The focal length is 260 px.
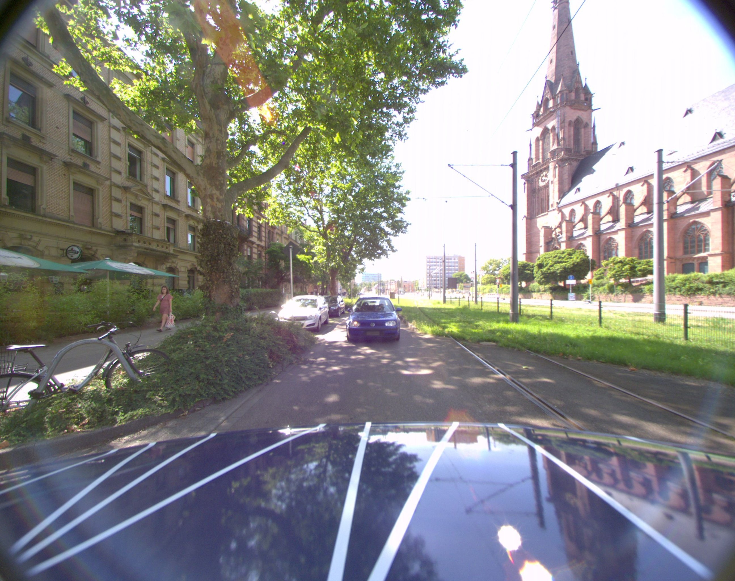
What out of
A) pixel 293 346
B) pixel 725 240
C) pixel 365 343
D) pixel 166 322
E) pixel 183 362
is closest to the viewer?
pixel 183 362

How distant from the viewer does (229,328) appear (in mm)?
5943

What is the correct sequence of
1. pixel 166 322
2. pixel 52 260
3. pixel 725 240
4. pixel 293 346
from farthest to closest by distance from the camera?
1. pixel 725 240
2. pixel 52 260
3. pixel 166 322
4. pixel 293 346

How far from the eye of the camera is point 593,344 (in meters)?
7.28

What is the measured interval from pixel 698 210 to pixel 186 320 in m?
59.4

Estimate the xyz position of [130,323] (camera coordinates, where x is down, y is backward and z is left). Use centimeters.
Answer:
(113, -984, 911)

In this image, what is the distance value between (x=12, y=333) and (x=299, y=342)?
7771mm

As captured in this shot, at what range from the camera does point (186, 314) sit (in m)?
13.3

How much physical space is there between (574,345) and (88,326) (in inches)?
589

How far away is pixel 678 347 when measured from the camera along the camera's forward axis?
719 centimetres

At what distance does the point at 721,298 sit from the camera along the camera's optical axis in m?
22.3

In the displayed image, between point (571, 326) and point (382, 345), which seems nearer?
point (382, 345)

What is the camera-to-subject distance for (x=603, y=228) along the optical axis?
47.6m

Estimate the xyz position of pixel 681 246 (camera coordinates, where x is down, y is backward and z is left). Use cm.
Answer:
(-666, -3645, -4410)

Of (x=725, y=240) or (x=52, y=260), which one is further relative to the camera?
(x=725, y=240)

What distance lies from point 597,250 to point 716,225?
14.8 m

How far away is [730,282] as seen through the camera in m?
21.7

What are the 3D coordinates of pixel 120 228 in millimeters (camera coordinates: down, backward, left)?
(-3990, -15838, 15213)

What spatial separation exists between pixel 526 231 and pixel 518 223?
67944 millimetres

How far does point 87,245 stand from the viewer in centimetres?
1399

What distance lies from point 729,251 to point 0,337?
6016 cm

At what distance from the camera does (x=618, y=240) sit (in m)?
43.9

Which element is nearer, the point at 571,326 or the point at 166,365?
the point at 166,365
